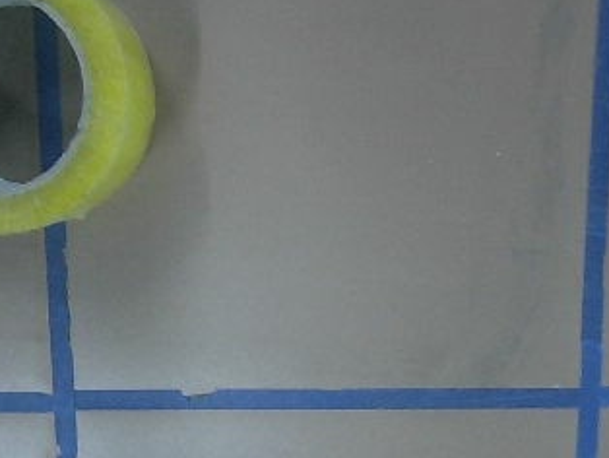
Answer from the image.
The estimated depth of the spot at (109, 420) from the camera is forty-two centimetres.
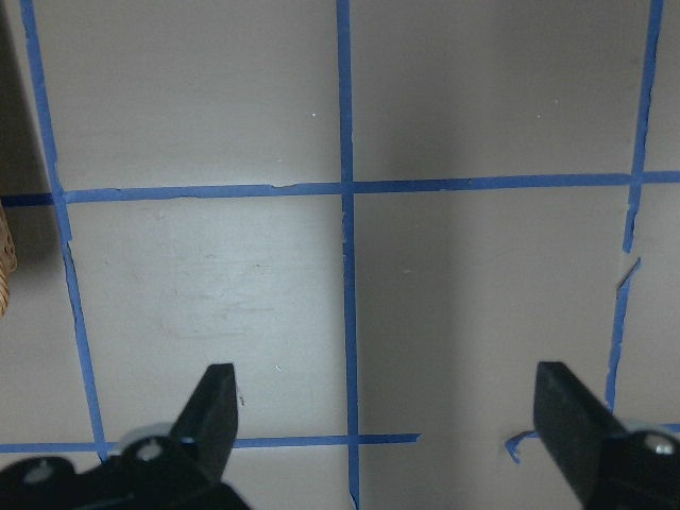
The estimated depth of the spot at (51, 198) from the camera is forty-one centimetres.
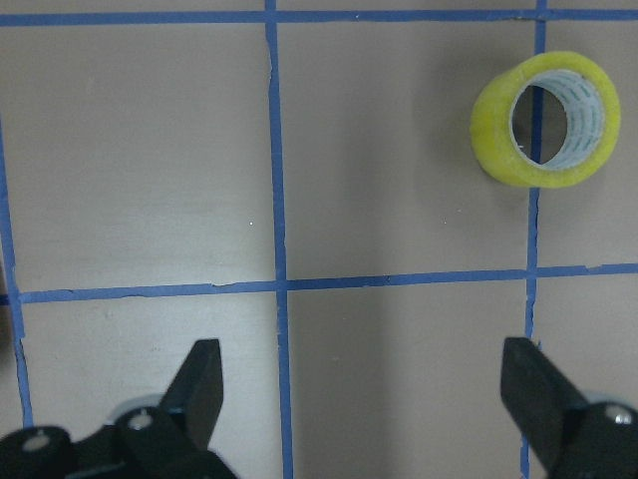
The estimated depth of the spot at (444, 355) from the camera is forty-six centimetres.
